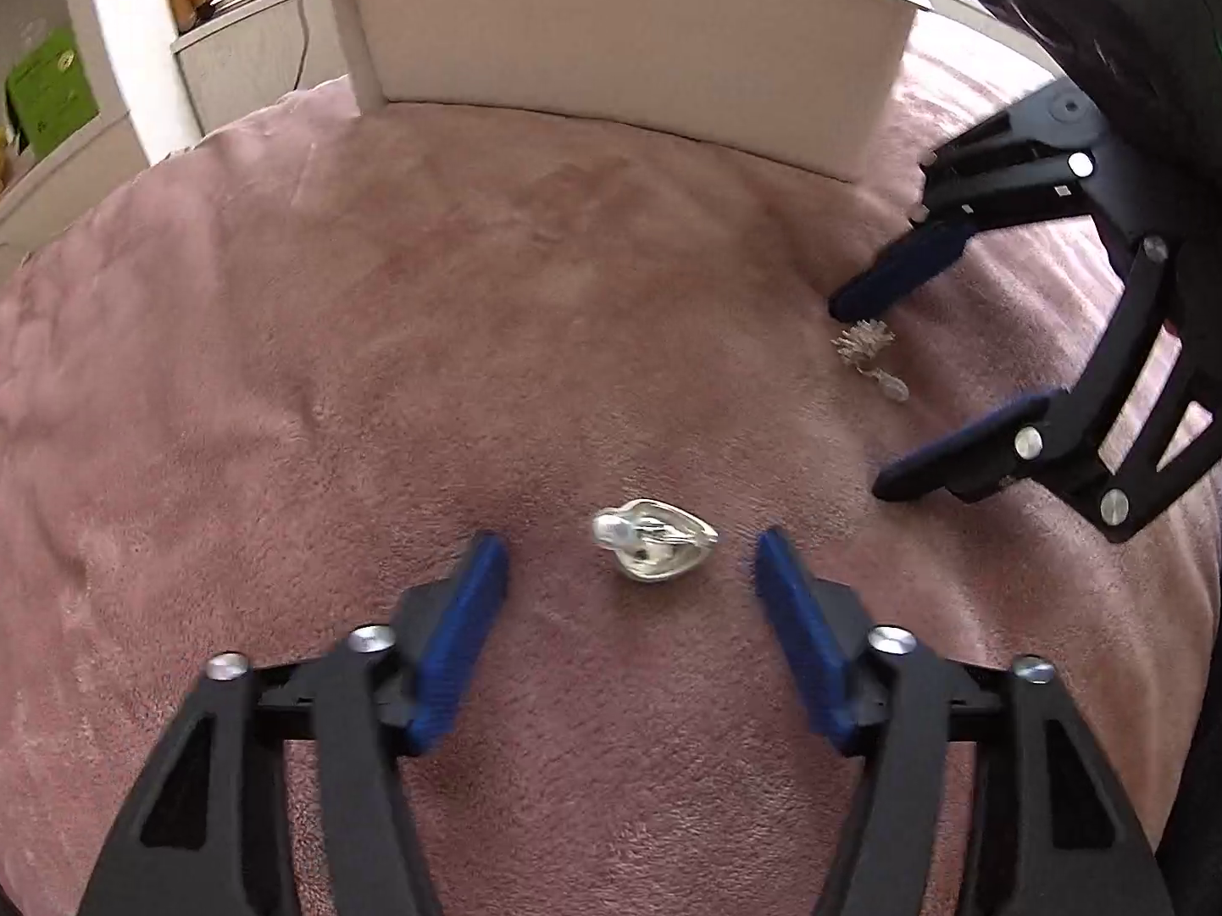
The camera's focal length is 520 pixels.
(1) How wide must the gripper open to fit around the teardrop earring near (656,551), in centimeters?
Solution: 2.6 cm
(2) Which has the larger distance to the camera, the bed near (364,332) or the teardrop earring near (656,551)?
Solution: the bed
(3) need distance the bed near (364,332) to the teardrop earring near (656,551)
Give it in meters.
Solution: 0.113 m
